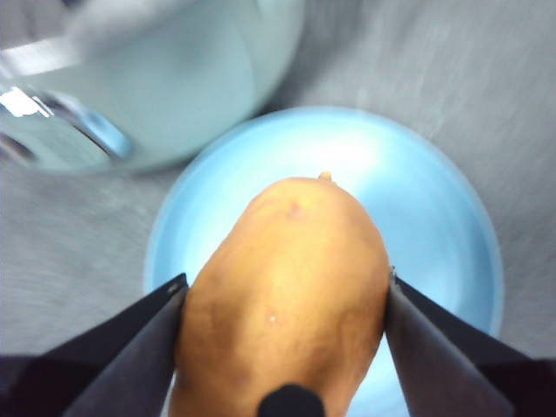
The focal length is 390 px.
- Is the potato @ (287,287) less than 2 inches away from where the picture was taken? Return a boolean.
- false
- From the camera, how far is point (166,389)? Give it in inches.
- 4.3 inches
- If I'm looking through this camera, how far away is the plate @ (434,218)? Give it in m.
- 0.245 metres
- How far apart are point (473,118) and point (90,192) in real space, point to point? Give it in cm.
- 26.9 centimetres
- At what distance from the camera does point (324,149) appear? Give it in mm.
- 263 millimetres
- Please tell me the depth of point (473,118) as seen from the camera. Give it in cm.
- 26.8 centimetres
